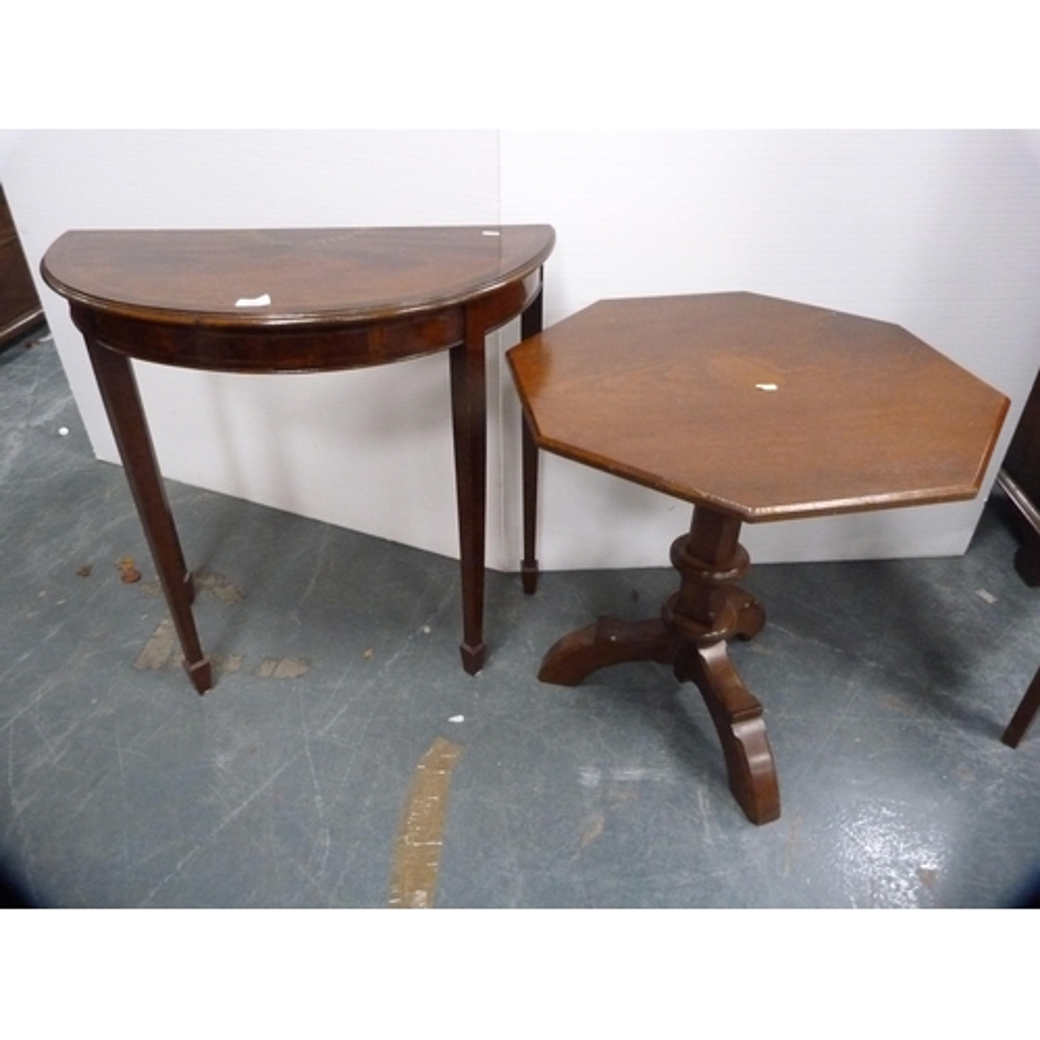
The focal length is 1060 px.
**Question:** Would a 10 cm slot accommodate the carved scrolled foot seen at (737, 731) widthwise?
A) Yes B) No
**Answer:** A

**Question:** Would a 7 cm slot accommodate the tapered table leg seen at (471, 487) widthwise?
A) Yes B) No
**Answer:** A

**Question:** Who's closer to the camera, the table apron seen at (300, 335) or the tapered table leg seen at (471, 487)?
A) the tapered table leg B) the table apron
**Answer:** B

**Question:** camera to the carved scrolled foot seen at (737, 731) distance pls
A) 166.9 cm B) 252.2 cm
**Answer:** A

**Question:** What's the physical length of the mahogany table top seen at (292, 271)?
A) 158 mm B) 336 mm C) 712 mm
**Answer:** C

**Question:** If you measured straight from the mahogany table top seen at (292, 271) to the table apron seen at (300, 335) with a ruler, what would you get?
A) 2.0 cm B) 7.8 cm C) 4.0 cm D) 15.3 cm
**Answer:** D

